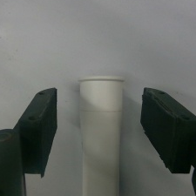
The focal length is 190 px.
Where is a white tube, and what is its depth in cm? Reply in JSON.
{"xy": [100, 131], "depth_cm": 9.2}
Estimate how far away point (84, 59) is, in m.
0.127
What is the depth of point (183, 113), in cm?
7.1
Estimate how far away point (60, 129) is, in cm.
12.6
